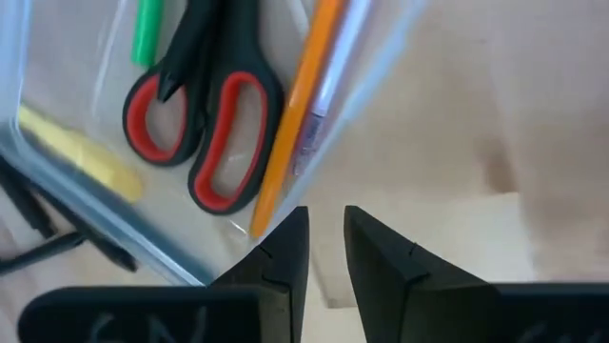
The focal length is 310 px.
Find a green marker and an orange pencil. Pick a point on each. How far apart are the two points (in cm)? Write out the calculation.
Green marker: at (148, 19), depth ≈ 13.5 cm
Orange pencil: at (263, 213), depth ≈ 14.3 cm
Offset across the image ≈ 10.0 cm
Depth offset = 14.3 − 13.5 = 0.8 cm
Straight-line distance = √(offset across the image² + depth offset²) = √(10.0² + 0.8²) = 10.0 cm
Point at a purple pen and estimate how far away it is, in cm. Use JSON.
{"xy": [352, 19], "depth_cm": 10.9}
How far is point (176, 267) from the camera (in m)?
0.178
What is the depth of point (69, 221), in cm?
18.5
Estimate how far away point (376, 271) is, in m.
0.077
